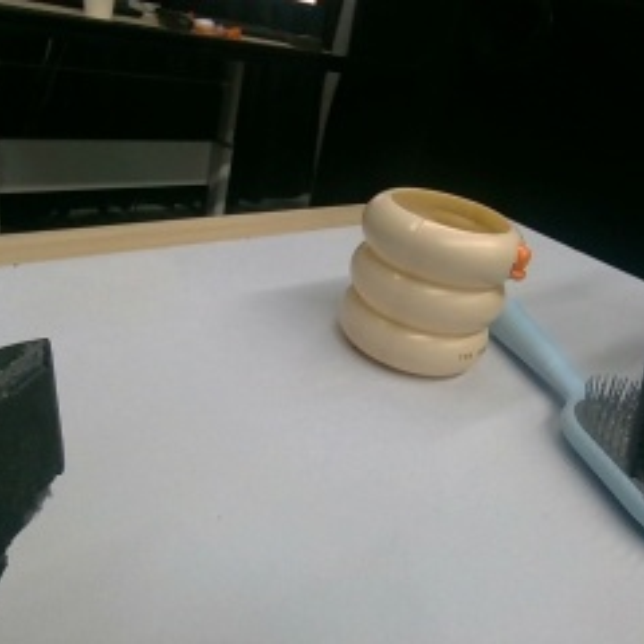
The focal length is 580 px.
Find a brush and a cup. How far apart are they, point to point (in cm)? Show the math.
Brush: pixel (594, 419), depth ≈ 33.7 cm
Cup: pixel (427, 283), depth ≈ 34.5 cm
Difference in the image plane ≈ 12.4 cm
Depth difference = 34.5 - 33.7 = 0.8 cm
Straight-line distance = √(difference in the image plane² + depth difference²) = √(12.4² + 0.8²) = 12.4 cm
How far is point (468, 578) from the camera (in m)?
0.25
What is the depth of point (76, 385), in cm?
30.5
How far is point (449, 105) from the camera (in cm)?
162.3
